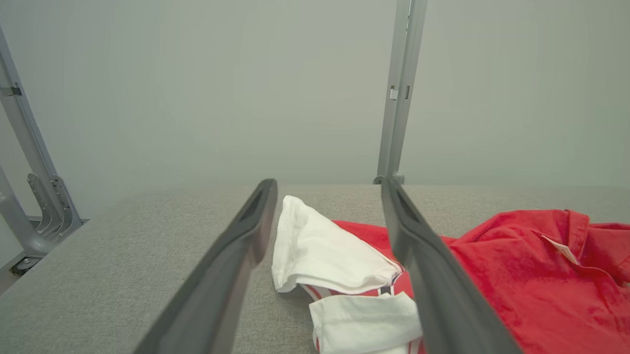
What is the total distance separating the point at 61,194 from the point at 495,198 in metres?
1.147

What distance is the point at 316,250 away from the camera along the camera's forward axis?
0.228 m

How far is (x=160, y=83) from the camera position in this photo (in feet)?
2.181

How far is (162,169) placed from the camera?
0.771 m

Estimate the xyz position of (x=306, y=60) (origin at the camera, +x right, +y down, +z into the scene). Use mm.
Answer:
(-19, -290, 646)

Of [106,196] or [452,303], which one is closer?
[452,303]

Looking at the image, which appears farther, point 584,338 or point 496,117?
point 496,117

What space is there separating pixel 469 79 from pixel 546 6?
9.40 inches

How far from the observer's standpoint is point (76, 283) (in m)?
0.274

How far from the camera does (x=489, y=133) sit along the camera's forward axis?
0.747m

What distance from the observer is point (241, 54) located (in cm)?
63.9

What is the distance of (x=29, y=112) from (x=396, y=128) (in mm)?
1008

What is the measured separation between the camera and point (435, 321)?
6.2cm

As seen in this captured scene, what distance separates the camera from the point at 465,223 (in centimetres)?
35.6

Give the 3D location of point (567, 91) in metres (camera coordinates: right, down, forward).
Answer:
(0.715, -0.242, 0.692)

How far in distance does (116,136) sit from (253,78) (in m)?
0.423

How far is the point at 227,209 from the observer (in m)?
0.391

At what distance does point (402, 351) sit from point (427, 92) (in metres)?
0.676

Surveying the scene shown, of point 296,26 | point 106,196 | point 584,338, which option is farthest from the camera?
point 106,196

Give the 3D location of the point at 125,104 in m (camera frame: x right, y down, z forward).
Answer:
(-0.498, -0.192, 0.686)

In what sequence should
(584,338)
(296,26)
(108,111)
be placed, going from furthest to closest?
(108,111)
(296,26)
(584,338)

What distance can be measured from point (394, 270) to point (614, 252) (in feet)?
0.821

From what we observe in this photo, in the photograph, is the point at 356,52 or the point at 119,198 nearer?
the point at 356,52
